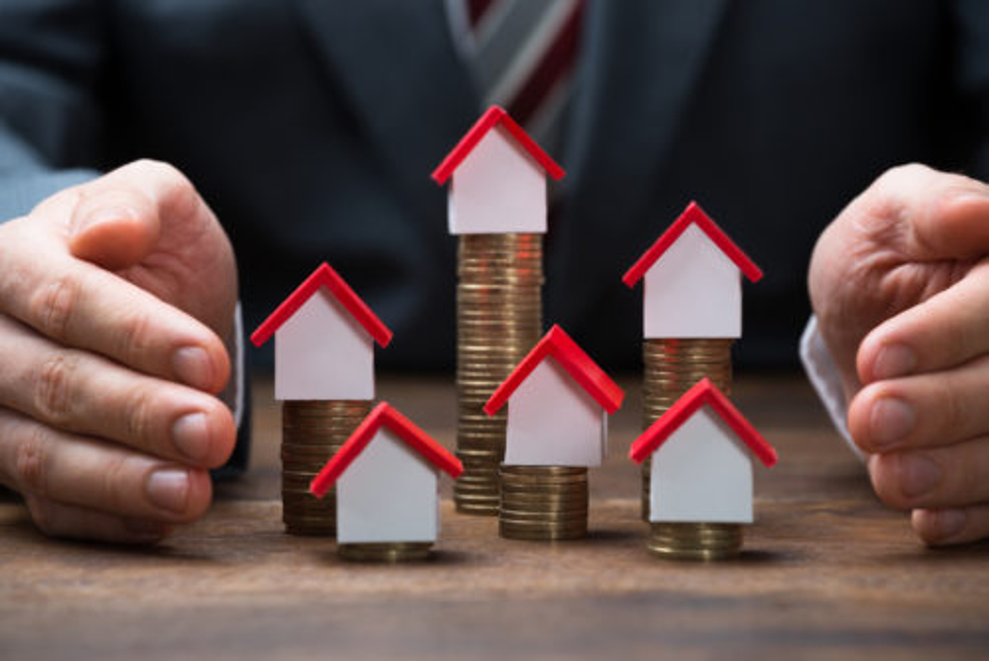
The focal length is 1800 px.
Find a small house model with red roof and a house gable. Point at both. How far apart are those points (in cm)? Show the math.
Small house model with red roof: at (386, 481), depth ≈ 41.7 cm
House gable: at (568, 365), depth ≈ 43.6 cm
Offset across the image ≈ 5.0 cm
Depth offset = 43.6 - 41.7 = 1.9 cm
Distance = √(offset across the image² + depth offset²) = √(5.0² + 1.9²) = 5.3 cm
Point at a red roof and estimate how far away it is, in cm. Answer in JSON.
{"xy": [366, 438], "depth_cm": 41.5}
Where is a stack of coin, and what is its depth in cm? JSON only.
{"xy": [491, 351], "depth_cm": 47.0}
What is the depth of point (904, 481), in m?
0.428
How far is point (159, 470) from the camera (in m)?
0.425
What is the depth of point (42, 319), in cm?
44.3
